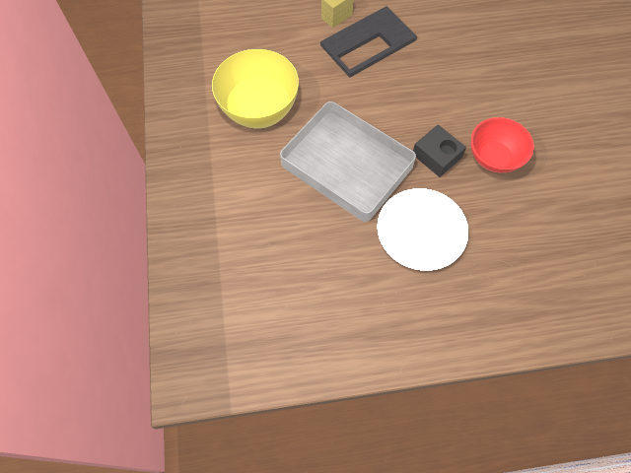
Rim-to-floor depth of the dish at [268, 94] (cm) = 5.1
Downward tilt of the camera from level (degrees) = 66
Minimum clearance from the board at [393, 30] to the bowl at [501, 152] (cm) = 22.6
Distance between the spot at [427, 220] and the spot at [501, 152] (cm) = 18.3
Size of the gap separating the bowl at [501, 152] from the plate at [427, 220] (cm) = 7.5
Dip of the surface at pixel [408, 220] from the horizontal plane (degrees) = 0
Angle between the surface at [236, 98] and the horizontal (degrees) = 0
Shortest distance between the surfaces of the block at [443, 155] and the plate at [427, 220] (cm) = 3.3
